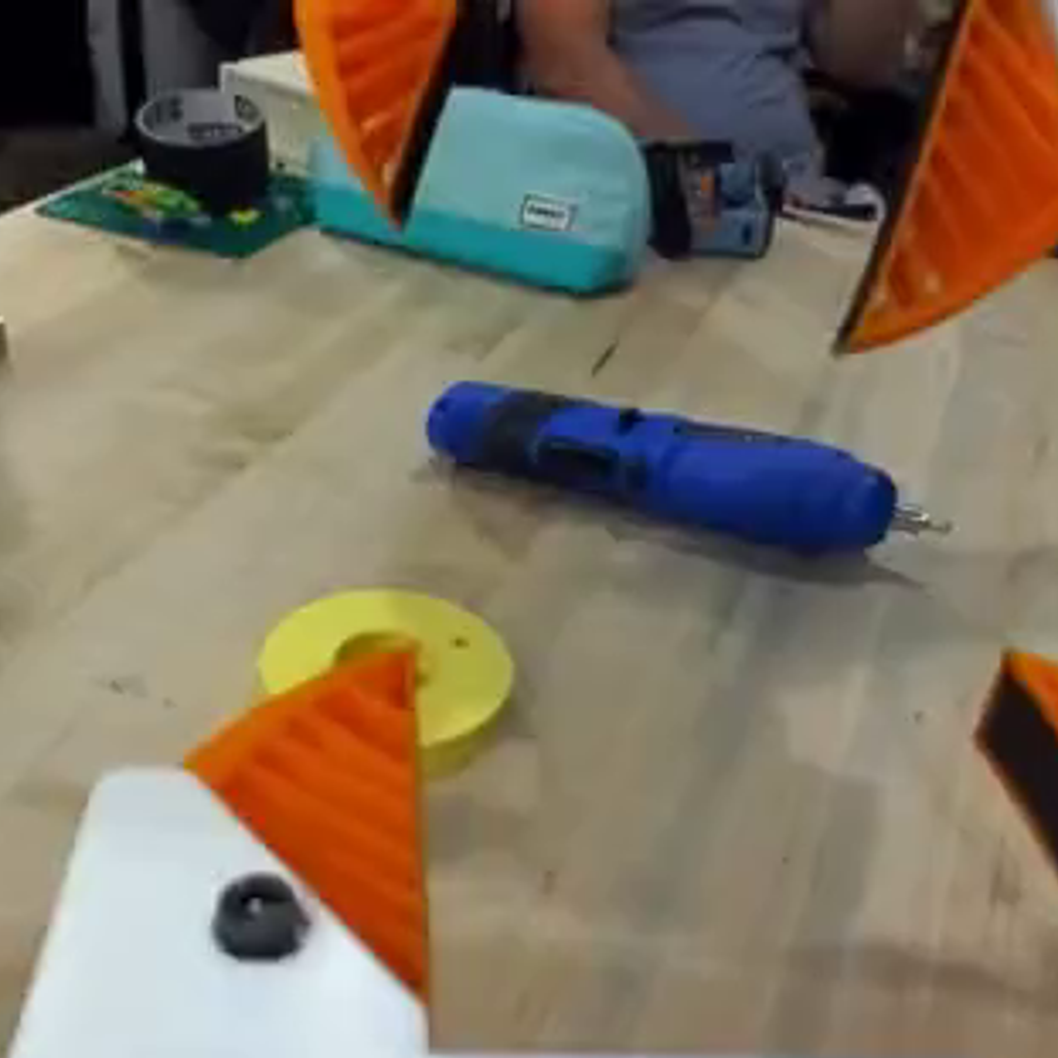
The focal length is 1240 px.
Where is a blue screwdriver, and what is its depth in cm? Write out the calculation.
Position in the image: (756, 488)
Edge pixels: (429, 410), (947, 529)
Apparent span = sqrt((947 - 429)**2 + (529 - 410)**2) = 531 px
Real span ~ 23.8 cm
Distance from the camera = focal length * real span / apparent span = 1240 * 23.8 / 531 = 55.6 cm
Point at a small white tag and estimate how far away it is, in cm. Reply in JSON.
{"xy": [546, 216], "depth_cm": 74.8}
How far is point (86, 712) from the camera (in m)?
0.426
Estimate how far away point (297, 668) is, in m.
0.426
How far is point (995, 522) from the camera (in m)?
0.566
